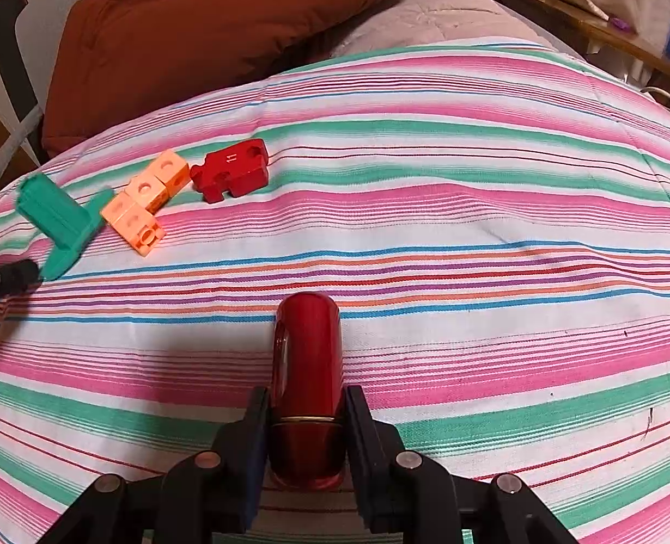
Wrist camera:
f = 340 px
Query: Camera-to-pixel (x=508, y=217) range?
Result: 0.16 m.
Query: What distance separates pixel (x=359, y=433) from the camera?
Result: 0.09 m.
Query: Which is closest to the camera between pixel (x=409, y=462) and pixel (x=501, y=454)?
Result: Pixel (x=409, y=462).
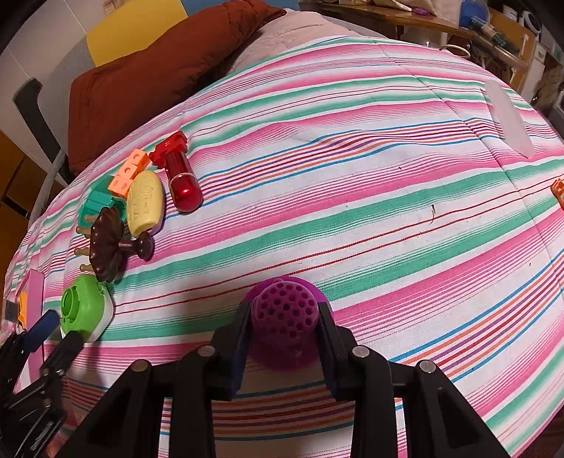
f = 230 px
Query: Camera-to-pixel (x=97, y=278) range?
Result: 0.13 m.
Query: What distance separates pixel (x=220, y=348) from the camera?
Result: 0.08 m.
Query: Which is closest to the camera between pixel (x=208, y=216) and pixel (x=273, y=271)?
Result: Pixel (x=273, y=271).
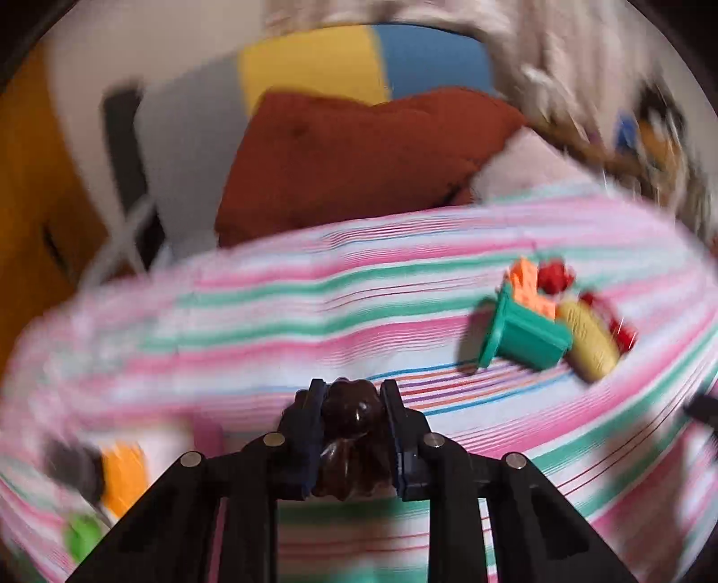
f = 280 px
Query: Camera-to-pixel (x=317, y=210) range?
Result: 0.35 m.
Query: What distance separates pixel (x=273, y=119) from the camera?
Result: 0.32 m.
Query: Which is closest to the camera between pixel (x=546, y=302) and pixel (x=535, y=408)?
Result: Pixel (x=535, y=408).
